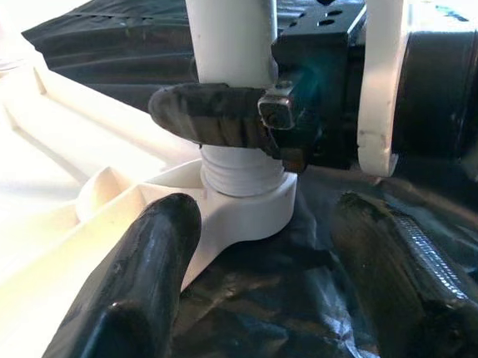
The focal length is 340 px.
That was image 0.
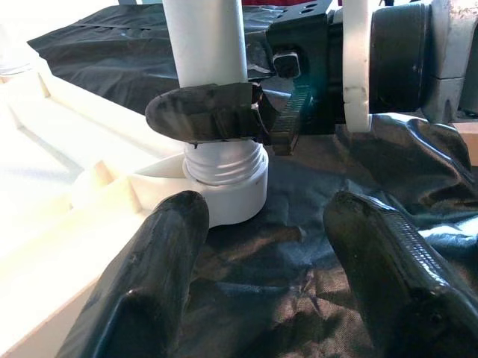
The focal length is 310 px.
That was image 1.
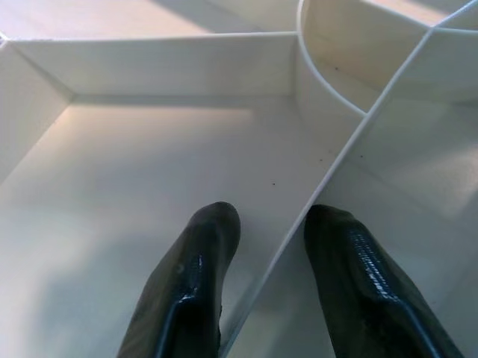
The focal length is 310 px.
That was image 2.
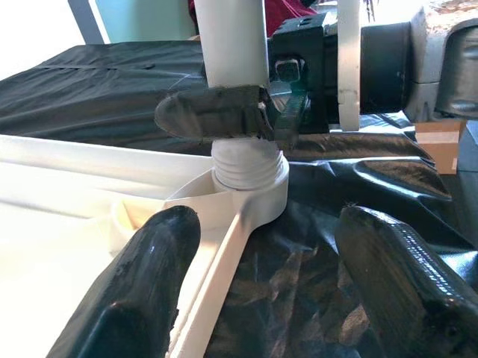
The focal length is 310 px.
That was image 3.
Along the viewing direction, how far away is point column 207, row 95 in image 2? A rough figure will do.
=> 13cm
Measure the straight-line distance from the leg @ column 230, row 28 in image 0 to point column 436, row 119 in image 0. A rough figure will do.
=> 7cm
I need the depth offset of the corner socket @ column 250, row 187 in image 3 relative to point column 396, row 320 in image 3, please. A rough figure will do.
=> 12cm
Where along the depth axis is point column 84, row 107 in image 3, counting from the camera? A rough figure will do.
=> 37cm
